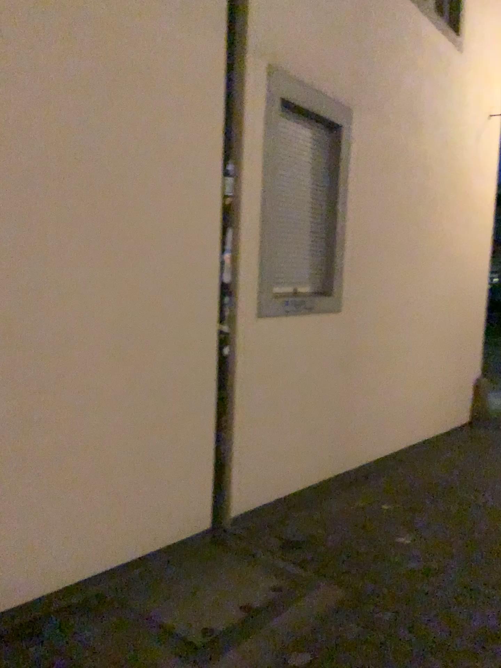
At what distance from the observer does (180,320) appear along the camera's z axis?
3.07 meters

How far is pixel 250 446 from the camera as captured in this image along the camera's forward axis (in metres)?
3.71

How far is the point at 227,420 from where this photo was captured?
3.48 m

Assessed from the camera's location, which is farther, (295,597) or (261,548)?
(261,548)

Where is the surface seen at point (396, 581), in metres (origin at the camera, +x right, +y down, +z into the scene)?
(0.79, 1.38, 3.02)

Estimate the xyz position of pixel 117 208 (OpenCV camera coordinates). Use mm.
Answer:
(-623, -556, 2639)

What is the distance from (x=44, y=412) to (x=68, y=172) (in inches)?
40.8

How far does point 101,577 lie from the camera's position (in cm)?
279

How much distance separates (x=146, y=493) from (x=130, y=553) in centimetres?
31

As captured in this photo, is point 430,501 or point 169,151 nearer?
point 169,151

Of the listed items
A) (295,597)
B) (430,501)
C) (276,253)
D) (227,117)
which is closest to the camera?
(295,597)

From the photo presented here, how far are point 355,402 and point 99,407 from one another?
2825mm

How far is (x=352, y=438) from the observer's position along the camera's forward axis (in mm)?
4953

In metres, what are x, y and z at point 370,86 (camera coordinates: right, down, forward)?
(1.01, -2.00, 4.66)

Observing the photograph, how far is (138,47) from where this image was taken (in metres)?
2.65

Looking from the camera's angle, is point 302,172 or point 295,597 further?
point 302,172

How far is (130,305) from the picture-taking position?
276cm

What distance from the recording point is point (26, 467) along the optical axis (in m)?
2.37

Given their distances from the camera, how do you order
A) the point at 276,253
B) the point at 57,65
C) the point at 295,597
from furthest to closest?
the point at 276,253
the point at 295,597
the point at 57,65

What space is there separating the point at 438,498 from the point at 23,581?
3.24 metres

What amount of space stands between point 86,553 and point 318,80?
3346mm

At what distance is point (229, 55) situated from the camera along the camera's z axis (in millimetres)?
3195

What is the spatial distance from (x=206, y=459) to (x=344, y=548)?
1000 mm
